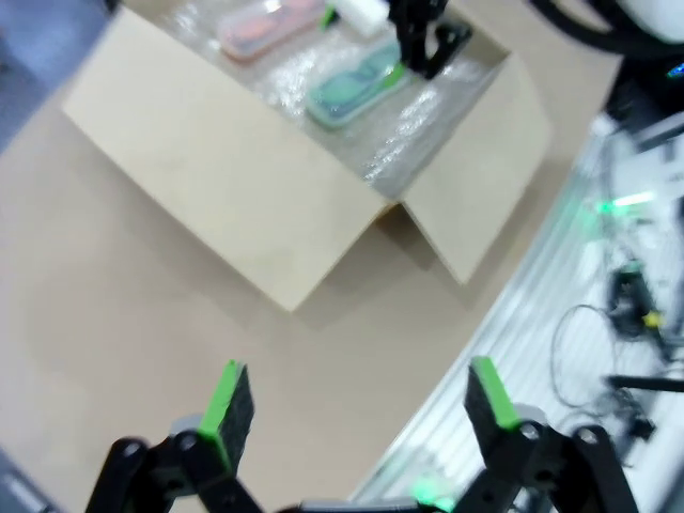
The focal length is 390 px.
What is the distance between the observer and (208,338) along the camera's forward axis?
0.37 metres

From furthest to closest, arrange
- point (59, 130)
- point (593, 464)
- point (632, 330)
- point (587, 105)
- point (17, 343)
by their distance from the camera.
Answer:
point (632, 330) > point (587, 105) > point (59, 130) > point (17, 343) > point (593, 464)

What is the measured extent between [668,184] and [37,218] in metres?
1.02

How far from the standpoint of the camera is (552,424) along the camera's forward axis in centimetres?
60.0

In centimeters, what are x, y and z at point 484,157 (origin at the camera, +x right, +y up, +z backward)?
(14.1, 10.3, -35.5)

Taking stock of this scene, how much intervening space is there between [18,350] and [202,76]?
35.6cm

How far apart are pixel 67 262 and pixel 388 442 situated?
402 mm

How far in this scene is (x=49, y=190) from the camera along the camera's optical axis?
349 millimetres

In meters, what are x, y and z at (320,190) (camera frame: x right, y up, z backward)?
(-0.018, 0.059, -0.316)

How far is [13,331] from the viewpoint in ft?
1.05

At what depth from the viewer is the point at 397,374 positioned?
1.328 feet

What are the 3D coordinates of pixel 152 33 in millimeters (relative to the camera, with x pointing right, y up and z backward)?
(-184, 222, -300)

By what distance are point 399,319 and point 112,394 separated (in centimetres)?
31.9

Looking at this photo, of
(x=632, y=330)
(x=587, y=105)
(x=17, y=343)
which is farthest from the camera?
(x=632, y=330)

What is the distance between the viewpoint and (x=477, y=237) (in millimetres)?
368

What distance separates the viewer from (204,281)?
37.6cm

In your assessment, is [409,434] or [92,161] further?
[409,434]

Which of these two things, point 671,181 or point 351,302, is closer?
point 351,302

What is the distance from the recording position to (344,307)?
1.318 ft

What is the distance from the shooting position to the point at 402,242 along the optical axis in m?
0.42

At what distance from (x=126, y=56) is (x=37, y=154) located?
172 mm

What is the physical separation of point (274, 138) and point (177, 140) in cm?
9.2

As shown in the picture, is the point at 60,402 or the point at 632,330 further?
the point at 632,330
